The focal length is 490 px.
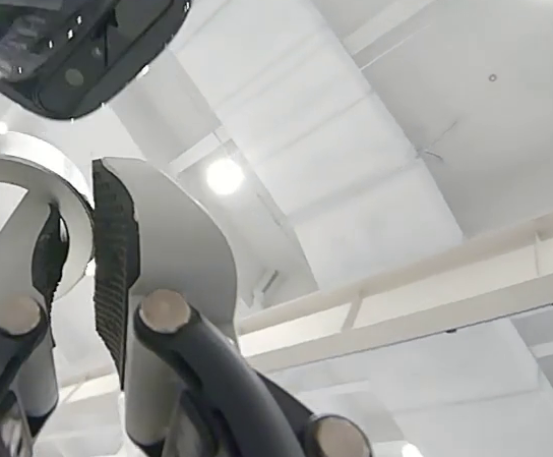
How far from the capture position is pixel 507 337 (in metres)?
3.886

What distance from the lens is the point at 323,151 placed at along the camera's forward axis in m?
3.876

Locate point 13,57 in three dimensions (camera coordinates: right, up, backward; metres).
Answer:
(-0.136, 0.090, -0.226)

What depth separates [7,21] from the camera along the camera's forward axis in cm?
20.4

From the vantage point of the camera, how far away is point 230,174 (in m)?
4.545

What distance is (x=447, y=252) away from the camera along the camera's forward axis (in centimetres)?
389.5

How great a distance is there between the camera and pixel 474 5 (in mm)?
4148

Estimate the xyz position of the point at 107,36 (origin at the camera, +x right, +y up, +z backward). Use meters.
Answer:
(-0.086, 0.100, -0.235)

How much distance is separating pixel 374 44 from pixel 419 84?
51.1cm

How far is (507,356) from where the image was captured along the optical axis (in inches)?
155.93

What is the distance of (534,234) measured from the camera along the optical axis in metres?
3.786

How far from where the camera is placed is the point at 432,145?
474.5 centimetres

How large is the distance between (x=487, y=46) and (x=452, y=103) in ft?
1.640

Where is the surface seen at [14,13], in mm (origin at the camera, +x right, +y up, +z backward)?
(-122, 102, -201)

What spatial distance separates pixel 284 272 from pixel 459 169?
178.3 cm
